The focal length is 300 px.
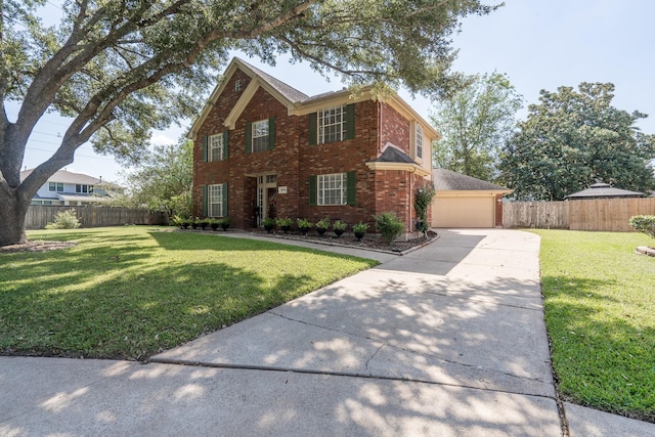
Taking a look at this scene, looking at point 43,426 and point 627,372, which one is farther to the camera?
point 627,372

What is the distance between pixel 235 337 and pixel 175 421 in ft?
4.36

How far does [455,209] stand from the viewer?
800 inches

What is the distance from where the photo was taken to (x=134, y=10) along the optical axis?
284 inches

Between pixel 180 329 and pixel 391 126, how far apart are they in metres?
11.1

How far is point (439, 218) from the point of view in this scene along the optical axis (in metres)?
20.6

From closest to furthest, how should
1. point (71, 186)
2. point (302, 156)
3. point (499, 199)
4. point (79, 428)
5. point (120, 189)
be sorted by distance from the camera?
point (79, 428) < point (302, 156) < point (499, 199) < point (120, 189) < point (71, 186)

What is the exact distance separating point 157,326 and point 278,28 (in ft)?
23.9

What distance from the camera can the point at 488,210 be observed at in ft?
65.0

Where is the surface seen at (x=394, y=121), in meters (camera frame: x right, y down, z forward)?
(2.83, -4.11, 12.56)

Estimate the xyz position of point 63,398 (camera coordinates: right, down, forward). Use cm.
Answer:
(-192, 131, 217)

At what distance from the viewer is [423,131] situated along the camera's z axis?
15.8 meters

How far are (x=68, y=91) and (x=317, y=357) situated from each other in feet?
49.9

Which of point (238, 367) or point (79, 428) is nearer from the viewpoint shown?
point (79, 428)

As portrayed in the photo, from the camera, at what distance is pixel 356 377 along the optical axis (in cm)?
248

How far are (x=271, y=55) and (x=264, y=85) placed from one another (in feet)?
16.8

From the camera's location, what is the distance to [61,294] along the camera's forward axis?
435 centimetres

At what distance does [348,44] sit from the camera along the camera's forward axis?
27.6 ft

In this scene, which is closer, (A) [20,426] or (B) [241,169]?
(A) [20,426]

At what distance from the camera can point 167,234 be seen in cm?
1323

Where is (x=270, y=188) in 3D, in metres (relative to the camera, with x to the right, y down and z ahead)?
(-2.84, -1.48, 14.84)

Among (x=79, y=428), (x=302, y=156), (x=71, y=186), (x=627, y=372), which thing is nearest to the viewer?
(x=79, y=428)

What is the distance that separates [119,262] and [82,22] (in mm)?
7328
